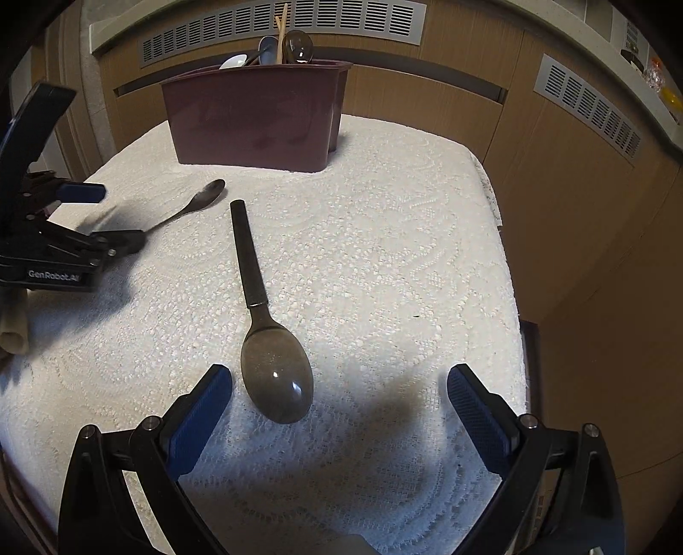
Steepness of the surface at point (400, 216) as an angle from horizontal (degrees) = 0
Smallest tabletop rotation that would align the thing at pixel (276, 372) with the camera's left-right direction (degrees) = 64
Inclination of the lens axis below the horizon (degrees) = 51
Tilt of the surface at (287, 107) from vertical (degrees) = 1
